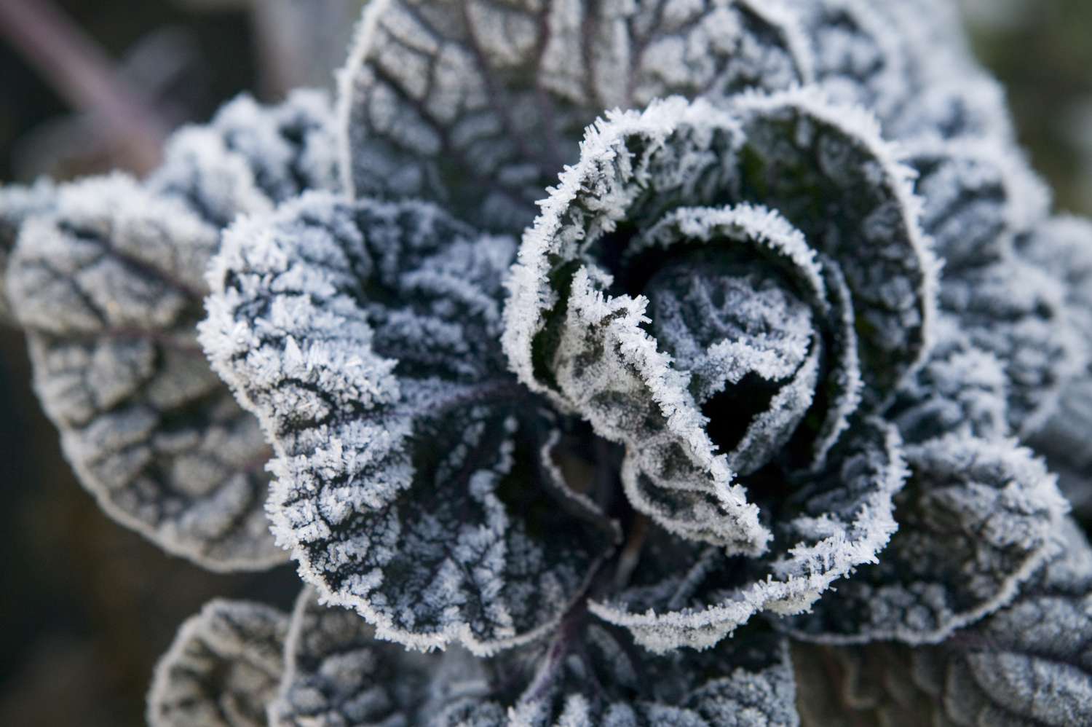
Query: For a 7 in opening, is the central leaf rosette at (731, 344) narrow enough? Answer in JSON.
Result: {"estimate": true}
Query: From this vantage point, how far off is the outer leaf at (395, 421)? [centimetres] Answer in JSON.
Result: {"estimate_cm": 24.3}
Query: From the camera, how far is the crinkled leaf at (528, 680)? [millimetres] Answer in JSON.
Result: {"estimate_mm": 261}
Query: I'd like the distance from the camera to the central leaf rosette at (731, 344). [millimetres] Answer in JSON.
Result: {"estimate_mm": 230}
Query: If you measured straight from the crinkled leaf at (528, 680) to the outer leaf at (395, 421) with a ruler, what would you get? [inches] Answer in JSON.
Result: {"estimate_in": 2.2}
